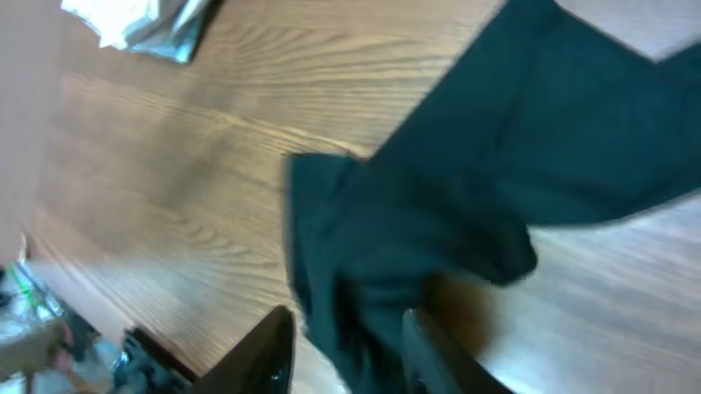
1. how much further does the gripper need to advance to be level with the dark fabric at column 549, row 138
Use mm. Tell me briefly.
About 216 mm.
2. Operator check: the dark fabric left or right of TCP? Tell me briefly.
Right, judging by the image.
